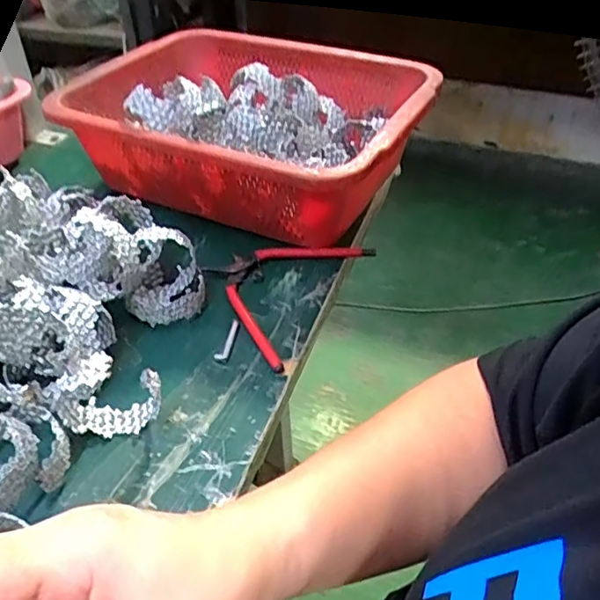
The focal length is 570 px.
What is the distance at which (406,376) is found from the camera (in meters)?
1.336

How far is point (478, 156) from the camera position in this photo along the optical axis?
1808 millimetres

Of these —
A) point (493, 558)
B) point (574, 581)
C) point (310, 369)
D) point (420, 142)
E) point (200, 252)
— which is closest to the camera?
point (574, 581)

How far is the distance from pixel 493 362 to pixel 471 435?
0.159ft

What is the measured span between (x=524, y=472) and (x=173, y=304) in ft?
0.949

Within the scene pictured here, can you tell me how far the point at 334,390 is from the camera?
126.4 centimetres

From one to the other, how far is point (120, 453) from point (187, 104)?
1.094 feet

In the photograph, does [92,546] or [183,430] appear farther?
[183,430]

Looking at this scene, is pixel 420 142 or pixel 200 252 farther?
pixel 420 142

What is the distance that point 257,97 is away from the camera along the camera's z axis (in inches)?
20.68

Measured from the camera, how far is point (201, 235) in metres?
0.527

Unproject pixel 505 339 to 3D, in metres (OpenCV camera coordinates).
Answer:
(0.509, 0.097, 1.414)

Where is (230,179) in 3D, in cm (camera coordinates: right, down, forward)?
(-5.9, -10.1, 48.1)

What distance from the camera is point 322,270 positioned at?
49.8cm

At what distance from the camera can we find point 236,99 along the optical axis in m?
0.529

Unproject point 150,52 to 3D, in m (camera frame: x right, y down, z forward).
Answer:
(-0.160, -0.264, 0.608)

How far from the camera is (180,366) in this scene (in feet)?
1.383

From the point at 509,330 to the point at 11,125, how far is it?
1.144 meters

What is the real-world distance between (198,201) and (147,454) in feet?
0.820

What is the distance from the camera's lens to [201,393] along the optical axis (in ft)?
1.323

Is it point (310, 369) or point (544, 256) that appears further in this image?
point (544, 256)

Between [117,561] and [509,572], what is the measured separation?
0.427 ft

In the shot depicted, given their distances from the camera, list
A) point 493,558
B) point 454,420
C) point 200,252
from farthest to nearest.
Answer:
point 200,252 > point 454,420 > point 493,558
